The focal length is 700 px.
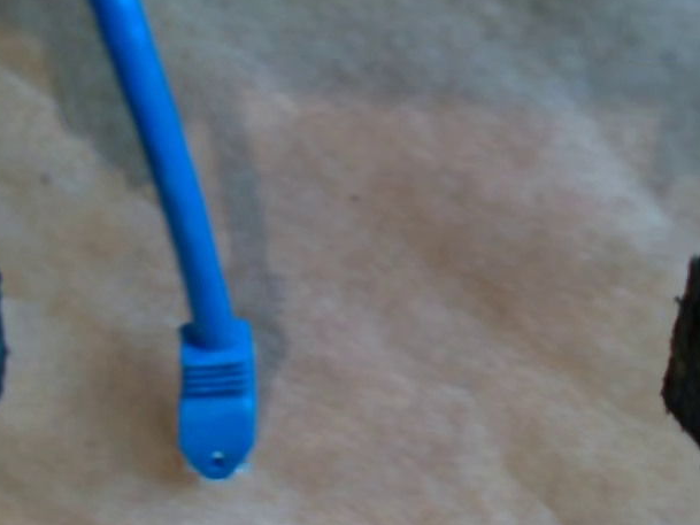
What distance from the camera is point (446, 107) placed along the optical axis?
10.8cm

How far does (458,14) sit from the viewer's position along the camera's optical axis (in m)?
0.102

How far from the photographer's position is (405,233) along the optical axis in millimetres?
118

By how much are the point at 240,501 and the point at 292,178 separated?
72 mm

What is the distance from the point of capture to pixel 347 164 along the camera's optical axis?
4.42 inches

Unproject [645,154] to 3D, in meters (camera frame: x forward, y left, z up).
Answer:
(0.111, -0.047, 0.017)

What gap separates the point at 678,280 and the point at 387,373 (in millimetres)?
54

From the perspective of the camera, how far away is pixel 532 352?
129 mm

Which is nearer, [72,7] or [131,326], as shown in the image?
[72,7]

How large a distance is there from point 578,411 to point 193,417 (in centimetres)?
7.2

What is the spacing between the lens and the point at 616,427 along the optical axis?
137 mm

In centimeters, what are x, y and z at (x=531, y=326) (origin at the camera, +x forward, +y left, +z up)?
(12.6, -3.3, -1.2)

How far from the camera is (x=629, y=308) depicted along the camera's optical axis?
12.4cm

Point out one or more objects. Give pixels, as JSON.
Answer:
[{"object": "cable", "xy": [174, 191]}]

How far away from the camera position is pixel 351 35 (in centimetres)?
10.3

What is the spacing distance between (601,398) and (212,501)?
81mm
